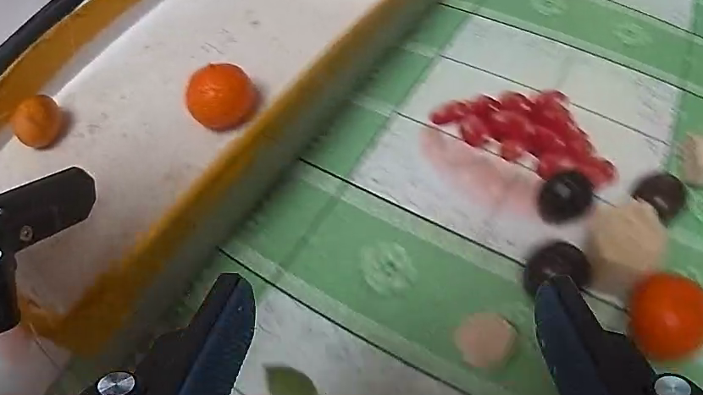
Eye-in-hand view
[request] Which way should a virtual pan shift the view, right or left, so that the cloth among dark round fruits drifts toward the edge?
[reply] left
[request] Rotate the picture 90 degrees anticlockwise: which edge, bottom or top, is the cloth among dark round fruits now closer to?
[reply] top
